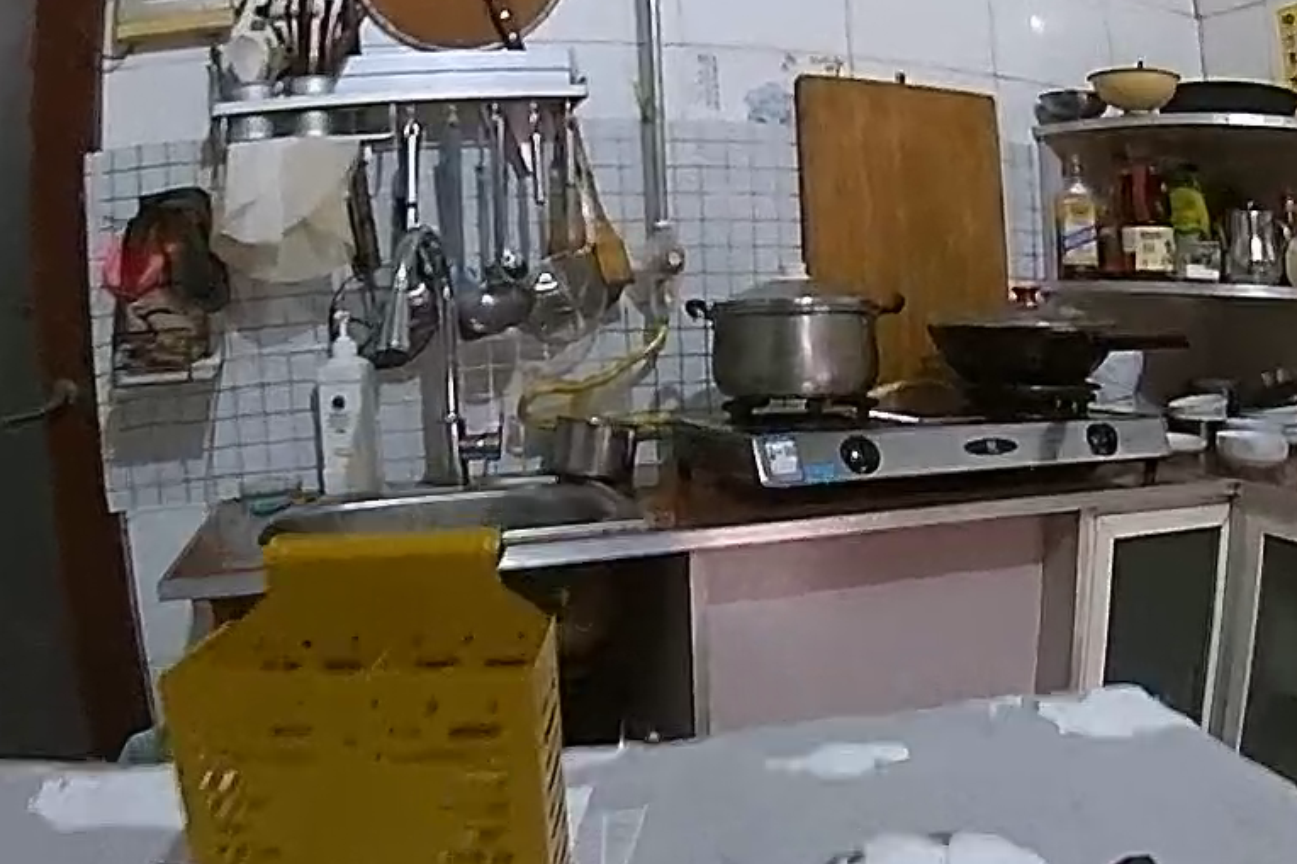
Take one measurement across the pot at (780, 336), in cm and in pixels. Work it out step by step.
Real size ≈ 17.0 cm
Edge pixels: (793, 278), (797, 401)
Apparent size = sqrt((797 - 793)^2 + (401 - 278)^2) = 123 px
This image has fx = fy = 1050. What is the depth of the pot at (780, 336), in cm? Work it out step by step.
Distance from the camera = focal length * real size / apparent size = 1050 * 17.0 / 123 = 145.1 cm
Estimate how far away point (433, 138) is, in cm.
152.6
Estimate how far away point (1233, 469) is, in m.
1.526
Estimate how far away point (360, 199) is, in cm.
149.6
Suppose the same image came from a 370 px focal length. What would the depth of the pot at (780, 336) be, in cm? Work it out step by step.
Distance from the camera = focal length * real size / apparent size = 370 * 17.0 / 123 = 51.1 cm
